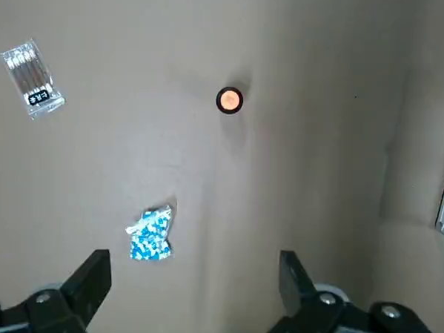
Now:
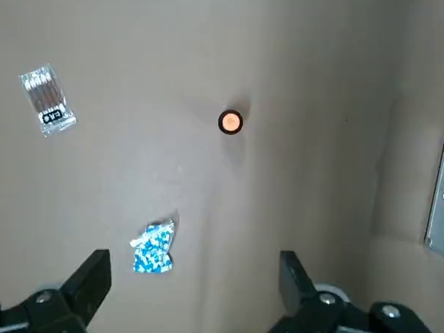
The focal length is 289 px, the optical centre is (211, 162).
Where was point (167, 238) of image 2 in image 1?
[164, 224]
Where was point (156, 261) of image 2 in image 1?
[154, 248]
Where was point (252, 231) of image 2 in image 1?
[253, 216]
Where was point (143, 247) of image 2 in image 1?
[140, 234]
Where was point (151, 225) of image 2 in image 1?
[147, 211]
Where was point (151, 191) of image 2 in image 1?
[146, 176]
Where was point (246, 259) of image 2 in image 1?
[247, 245]
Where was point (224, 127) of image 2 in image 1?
[223, 106]
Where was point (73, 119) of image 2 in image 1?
[61, 99]
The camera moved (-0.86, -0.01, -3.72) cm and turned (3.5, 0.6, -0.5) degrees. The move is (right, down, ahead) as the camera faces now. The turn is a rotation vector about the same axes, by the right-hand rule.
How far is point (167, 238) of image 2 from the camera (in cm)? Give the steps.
Same point in image 1: (164, 224)
Lens distortion: small
Corrected for the turn = (164, 224) rotated by (-3.5, -0.6, 0.5) degrees = (160, 242)
Shift in x = 160 - 167 = -7 px, too small to triangulate
Depth ~ 60.5 cm
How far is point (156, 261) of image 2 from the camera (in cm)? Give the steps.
Same point in image 1: (154, 248)
Lens distortion: small
Corrected for the turn = (154, 248) rotated by (-3.5, -0.6, 0.5) degrees = (149, 267)
Shift in x = 149 - 156 = -7 px, too small to triangulate
Depth ~ 60.9 cm
